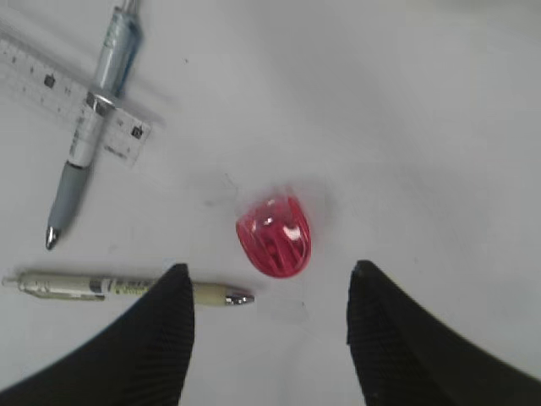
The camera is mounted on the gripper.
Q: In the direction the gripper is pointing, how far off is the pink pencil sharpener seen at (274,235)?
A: Approx. 94 mm.
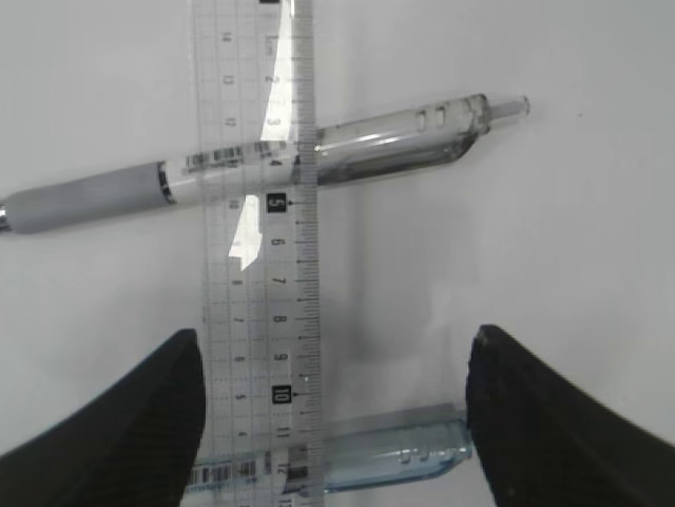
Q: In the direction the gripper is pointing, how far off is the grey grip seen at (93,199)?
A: Approx. 24 mm.
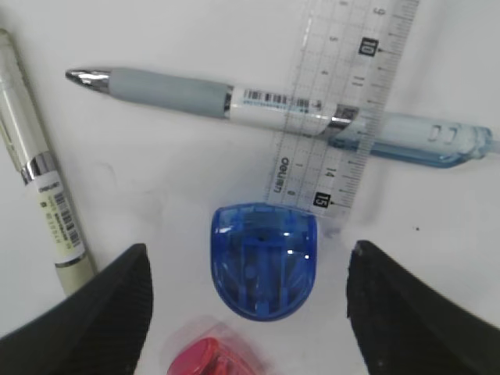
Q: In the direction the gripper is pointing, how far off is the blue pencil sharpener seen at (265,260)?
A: Approx. 8 mm.
